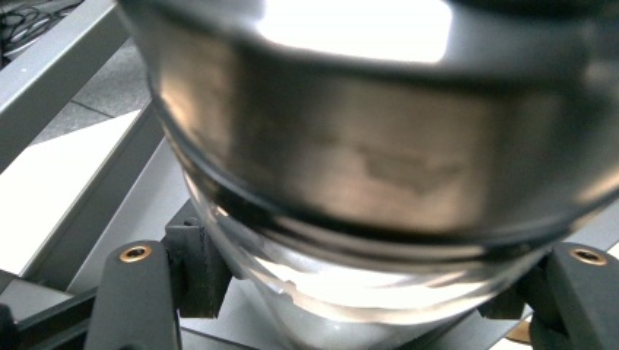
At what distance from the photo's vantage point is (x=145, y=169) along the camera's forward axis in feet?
0.520

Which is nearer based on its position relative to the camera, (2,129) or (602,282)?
(602,282)

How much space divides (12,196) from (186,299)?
356mm

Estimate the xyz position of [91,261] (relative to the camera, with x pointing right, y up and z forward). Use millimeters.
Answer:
(-89, -35, 128)

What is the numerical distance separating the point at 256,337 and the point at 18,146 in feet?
0.317

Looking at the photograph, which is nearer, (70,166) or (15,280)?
(15,280)

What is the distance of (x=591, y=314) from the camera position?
5.5 centimetres

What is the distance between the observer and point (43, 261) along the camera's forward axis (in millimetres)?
112

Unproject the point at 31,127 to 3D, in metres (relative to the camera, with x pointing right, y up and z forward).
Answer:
(-0.087, 0.015, 0.098)

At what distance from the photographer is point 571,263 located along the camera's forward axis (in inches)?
2.63

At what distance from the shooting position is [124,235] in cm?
13.7

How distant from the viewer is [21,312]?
89 millimetres

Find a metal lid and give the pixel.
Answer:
[351, 168]

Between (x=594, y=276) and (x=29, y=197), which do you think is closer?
(x=594, y=276)

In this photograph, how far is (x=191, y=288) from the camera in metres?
0.076

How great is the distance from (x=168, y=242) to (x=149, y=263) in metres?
0.011

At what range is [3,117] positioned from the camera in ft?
0.297

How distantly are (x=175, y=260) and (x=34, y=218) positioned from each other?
322 mm
